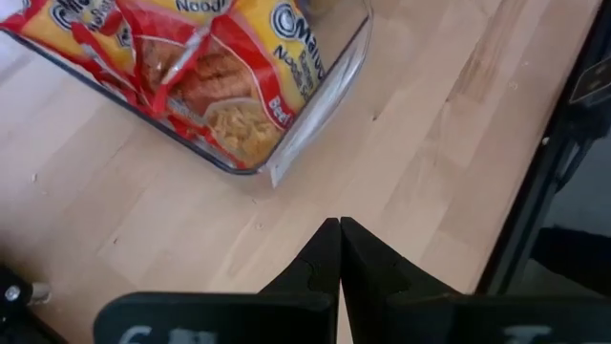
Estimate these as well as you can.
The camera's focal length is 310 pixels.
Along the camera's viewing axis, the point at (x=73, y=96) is 30.1 cm out.
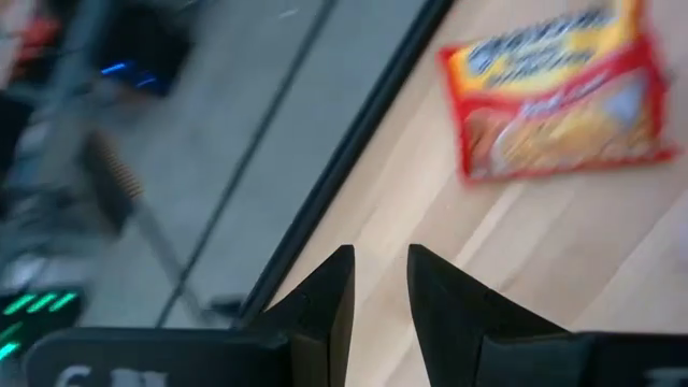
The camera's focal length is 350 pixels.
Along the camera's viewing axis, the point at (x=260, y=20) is 207.0 cm out.
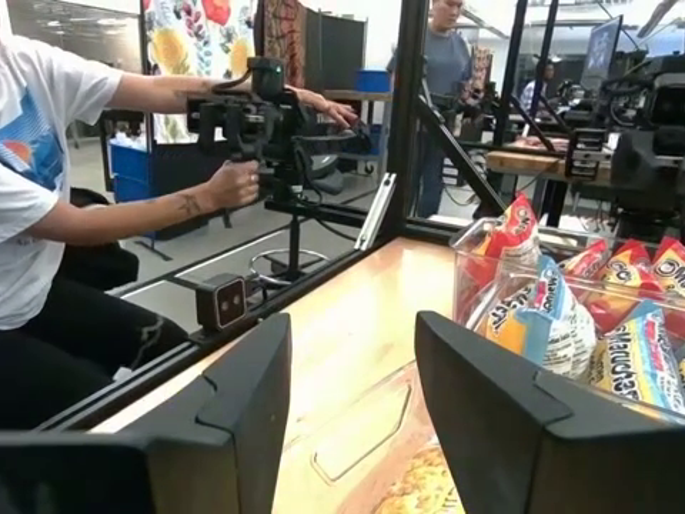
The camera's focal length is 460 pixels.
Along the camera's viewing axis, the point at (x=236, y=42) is 323.3 cm out.
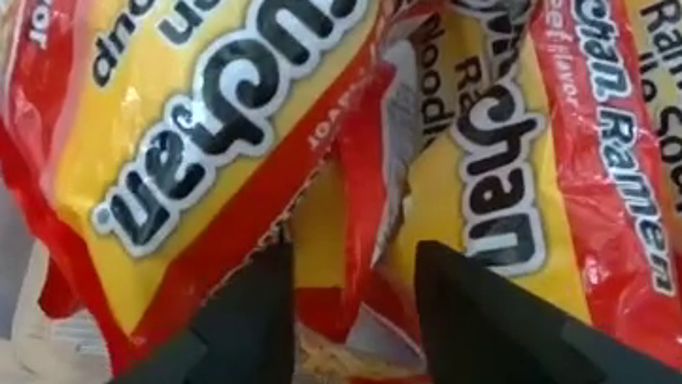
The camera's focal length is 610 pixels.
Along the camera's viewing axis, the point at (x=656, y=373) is 6.4 cm out.
